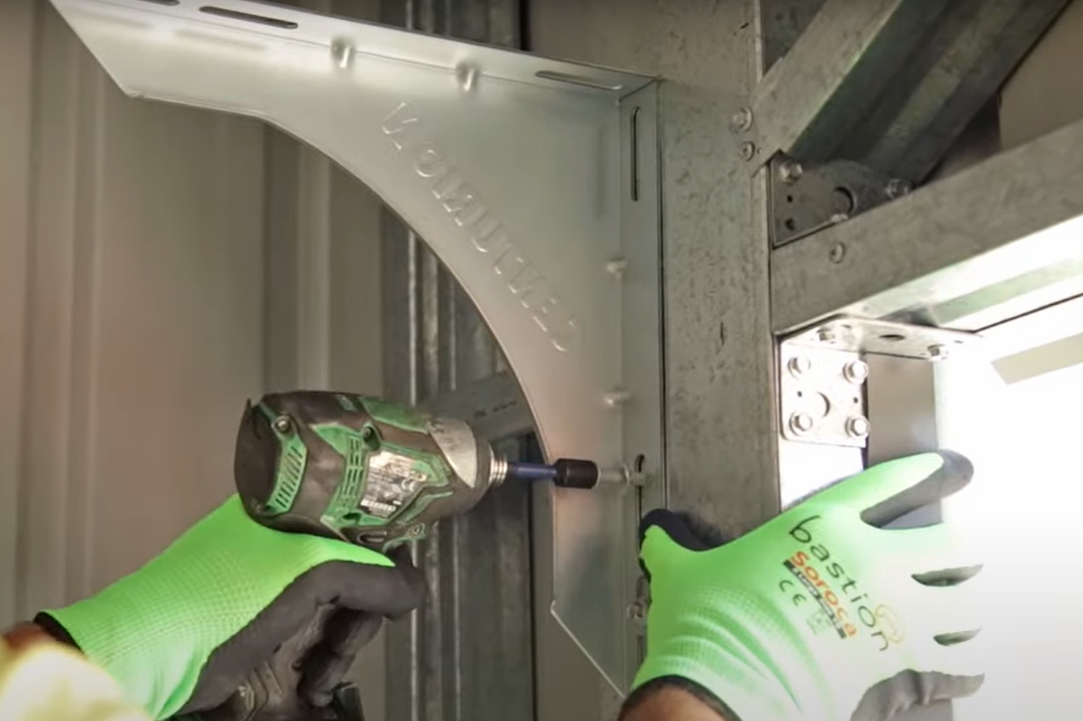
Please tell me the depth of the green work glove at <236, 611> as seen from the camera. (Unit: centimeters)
93.8 cm.
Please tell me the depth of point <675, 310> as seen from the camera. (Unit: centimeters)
98.9 cm.
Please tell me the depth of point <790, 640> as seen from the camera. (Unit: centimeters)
89.2 cm.
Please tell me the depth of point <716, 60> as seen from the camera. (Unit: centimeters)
96.7 cm.
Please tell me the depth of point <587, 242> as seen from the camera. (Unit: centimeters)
102.8 cm.
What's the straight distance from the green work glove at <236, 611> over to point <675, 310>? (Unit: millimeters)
286 mm.
